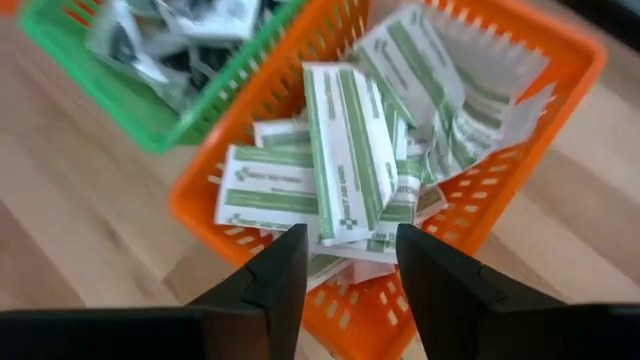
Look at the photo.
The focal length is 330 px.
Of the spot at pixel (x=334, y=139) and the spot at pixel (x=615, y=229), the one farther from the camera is the spot at pixel (x=615, y=229).
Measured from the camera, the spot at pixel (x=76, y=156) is 21.2 centimetres away.
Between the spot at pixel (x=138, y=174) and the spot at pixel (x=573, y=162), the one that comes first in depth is the spot at pixel (x=573, y=162).
